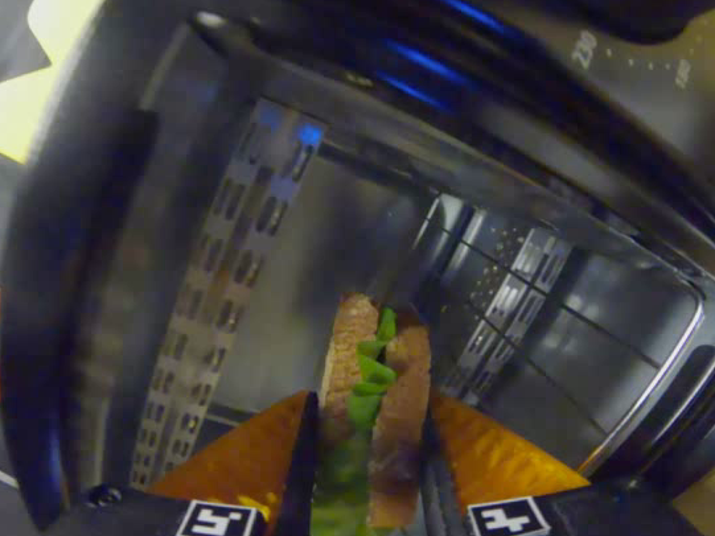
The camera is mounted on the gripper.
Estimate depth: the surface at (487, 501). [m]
0.074 m
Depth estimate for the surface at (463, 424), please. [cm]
11.8 cm
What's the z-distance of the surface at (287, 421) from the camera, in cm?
12.1 cm
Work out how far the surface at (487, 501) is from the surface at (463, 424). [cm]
4.4 cm
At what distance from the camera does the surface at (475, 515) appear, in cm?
6.6 cm
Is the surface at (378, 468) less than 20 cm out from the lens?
yes
